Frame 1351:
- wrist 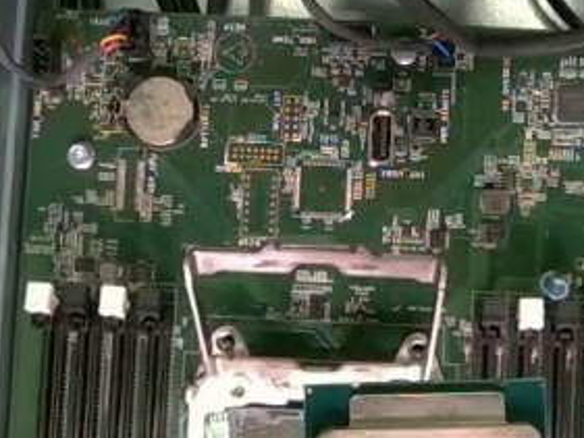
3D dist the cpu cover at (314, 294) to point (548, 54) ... 9.7 cm.
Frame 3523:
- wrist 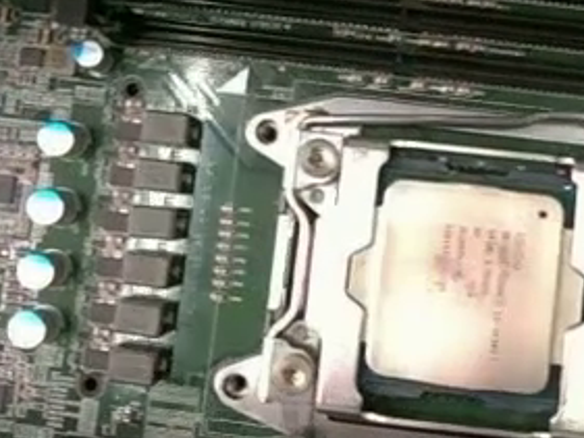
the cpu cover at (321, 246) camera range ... 17.8 cm.
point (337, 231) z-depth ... 17.6 cm.
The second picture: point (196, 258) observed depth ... 18.7 cm.
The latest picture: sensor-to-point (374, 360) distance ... 17.5 cm.
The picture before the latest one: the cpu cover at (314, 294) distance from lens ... 24.5 cm.
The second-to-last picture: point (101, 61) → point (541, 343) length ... 15.3 cm.
